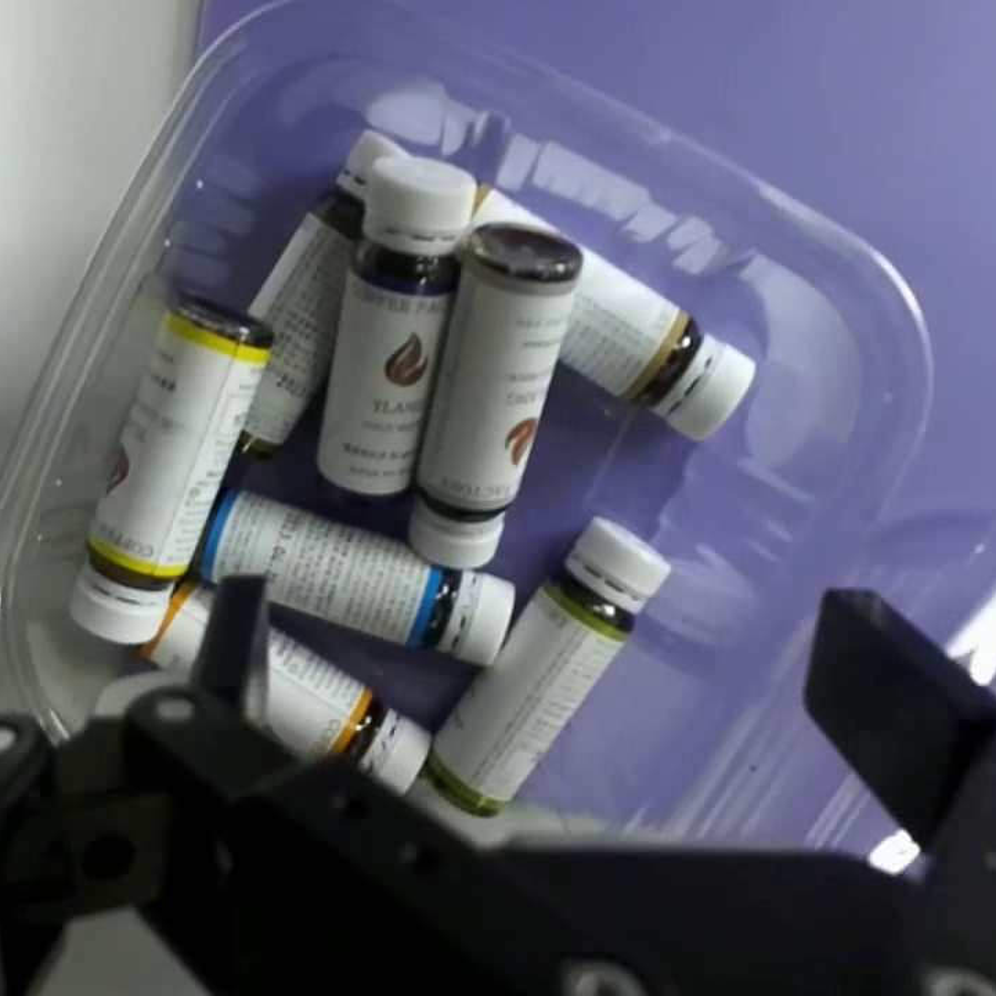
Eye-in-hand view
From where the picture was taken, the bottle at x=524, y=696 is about 24.4 centimeters away.
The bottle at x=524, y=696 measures 2.2 centimeters across.
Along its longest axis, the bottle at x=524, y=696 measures 7.9 centimeters.
